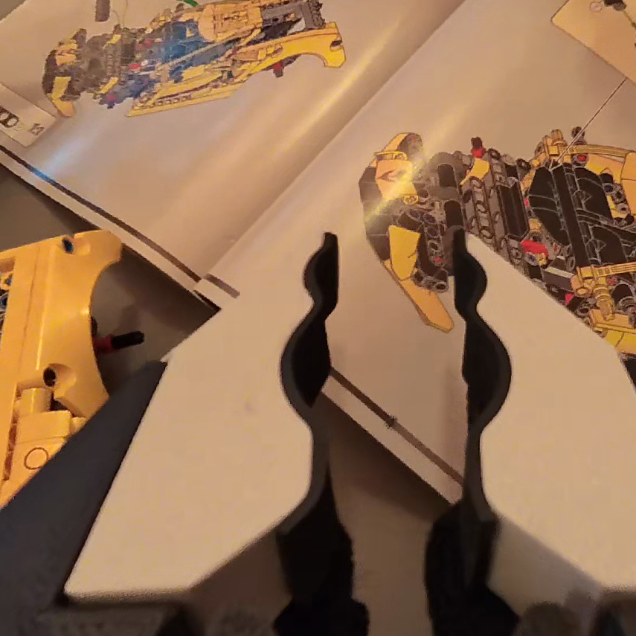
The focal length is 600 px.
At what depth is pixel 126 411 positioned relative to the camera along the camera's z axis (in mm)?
90

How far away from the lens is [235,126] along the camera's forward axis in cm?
24.2

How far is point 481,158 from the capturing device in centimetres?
19.2

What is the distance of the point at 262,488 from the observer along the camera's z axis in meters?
0.08

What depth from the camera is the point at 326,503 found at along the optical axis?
7.6 cm

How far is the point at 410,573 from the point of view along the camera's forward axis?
17.2cm

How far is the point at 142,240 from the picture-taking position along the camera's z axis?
23.0cm

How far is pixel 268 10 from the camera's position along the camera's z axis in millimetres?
288

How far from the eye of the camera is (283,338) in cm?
10.1
